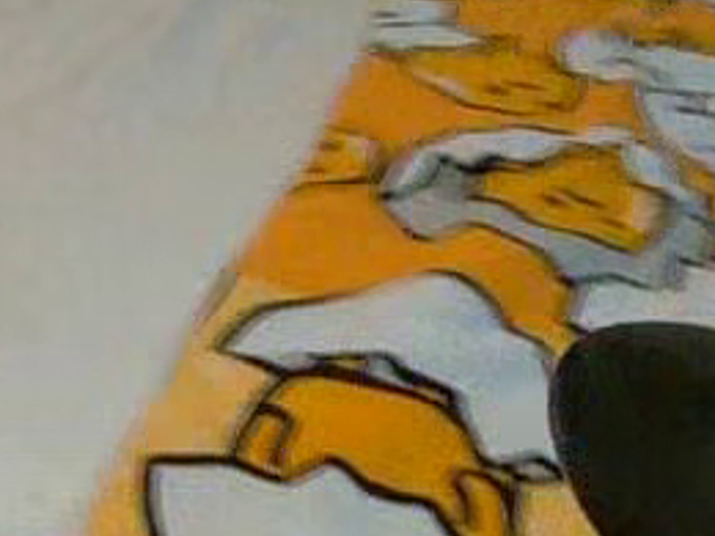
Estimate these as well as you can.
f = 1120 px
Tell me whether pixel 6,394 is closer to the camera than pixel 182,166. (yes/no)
yes
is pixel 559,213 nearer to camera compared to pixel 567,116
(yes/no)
yes
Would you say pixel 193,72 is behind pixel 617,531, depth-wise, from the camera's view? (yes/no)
yes
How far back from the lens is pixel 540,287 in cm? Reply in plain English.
From where the picture was taken, pixel 540,287 is about 54.2 cm away.
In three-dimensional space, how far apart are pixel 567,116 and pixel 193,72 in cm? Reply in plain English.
The direct distance between pixel 567,116 and pixel 193,72 works out to 24.2 cm.
